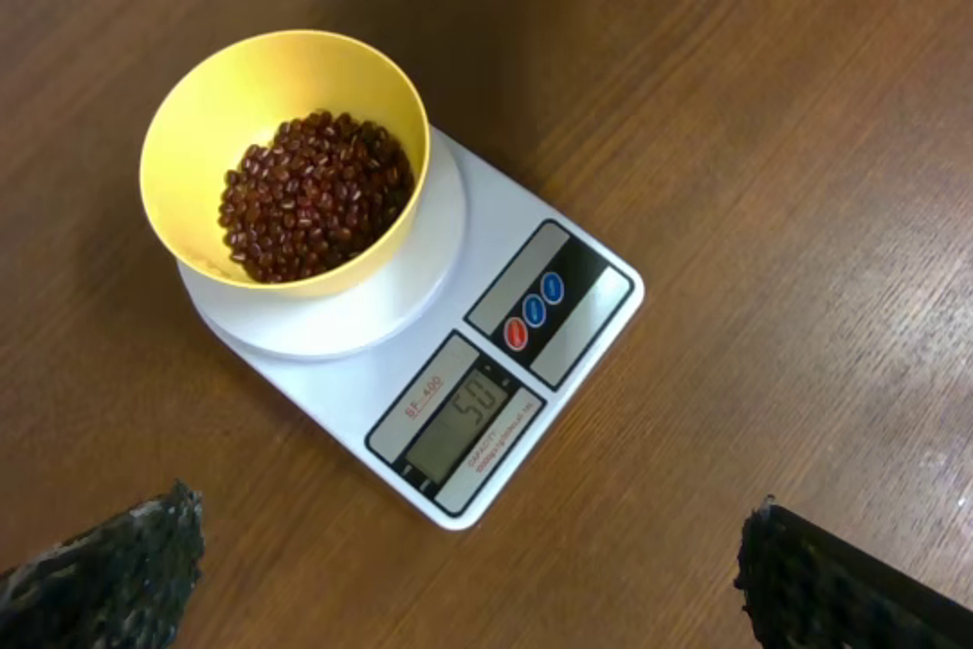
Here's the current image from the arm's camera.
is the bowl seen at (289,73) left of the jaws
True or false?
True.

How deep is the bowl relative to the fingertips, in the gripper's pointing direction? No need to be exact. Answer in a sentence.
The forward offset of the bowl from the gripper's fingertips along the tool axis is 9in.

Can you confirm the white scale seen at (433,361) lies to the right of the end effector? True or false?
False.

What's the distance from my viewpoint to the display? No need to be exact. Answer in a sentence.
The depth of the display is 11in.

